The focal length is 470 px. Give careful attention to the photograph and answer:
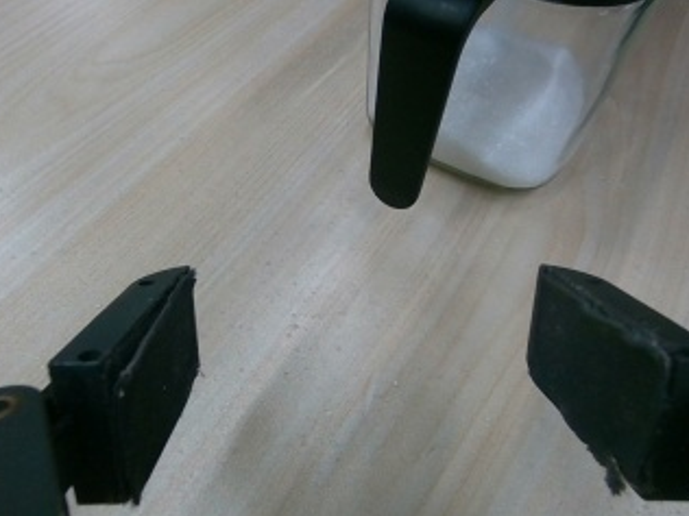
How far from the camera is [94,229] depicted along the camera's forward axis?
6.26 inches

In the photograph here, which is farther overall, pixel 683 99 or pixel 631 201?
pixel 683 99

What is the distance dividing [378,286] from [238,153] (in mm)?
76

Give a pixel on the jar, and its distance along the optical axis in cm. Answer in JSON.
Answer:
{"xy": [509, 96], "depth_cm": 14.2}

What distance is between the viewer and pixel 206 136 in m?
0.182

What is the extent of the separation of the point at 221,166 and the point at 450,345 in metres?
0.103

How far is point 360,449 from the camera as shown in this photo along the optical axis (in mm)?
122

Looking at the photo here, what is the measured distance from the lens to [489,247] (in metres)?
0.154

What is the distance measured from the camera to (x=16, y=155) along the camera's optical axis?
17.8 cm

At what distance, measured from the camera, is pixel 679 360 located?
6.5 cm

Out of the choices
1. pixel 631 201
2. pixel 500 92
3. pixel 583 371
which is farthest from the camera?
pixel 631 201

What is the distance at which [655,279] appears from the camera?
0.147 m

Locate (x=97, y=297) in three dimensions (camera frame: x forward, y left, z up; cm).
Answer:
(14.6, 7.8, -1.2)

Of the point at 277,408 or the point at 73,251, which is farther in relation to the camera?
the point at 73,251

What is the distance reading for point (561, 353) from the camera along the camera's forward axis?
8.9 cm

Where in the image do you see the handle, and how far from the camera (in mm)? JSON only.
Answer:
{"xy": [404, 96], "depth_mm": 109}

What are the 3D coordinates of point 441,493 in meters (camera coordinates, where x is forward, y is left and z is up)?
(0.117, -0.024, -0.058)

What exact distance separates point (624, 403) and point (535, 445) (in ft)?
0.185

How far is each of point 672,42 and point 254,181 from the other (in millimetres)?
189
